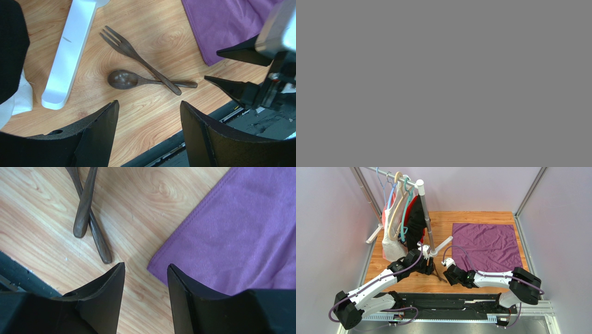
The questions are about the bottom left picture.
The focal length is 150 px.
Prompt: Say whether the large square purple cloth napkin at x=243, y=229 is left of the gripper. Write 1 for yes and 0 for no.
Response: 0

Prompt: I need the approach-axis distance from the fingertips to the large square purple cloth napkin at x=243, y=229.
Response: approximately 0.041 m

